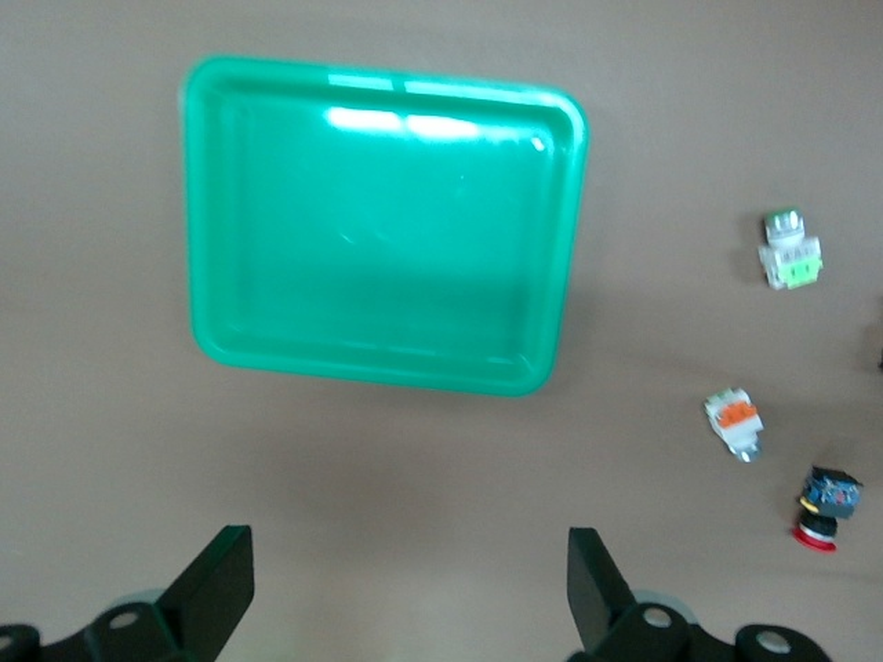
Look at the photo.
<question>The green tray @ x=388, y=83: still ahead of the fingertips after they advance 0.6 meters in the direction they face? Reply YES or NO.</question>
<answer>NO</answer>
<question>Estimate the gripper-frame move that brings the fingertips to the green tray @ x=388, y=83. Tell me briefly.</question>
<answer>You'd move 0.036 meters left, 0.240 meters up and 0.280 meters forward.</answer>
